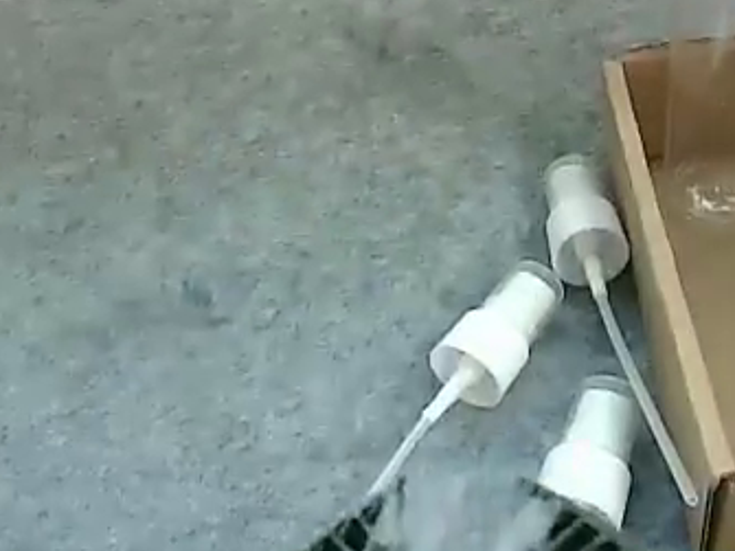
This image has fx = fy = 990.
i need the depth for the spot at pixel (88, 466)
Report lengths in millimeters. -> roughly 283 mm
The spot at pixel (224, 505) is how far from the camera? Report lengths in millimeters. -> roughly 267 mm
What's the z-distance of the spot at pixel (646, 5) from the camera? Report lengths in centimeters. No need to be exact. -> roughly 39 cm
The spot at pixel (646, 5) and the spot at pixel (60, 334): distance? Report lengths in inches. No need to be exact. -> roughly 10 in
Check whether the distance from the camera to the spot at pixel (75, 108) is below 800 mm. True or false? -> true
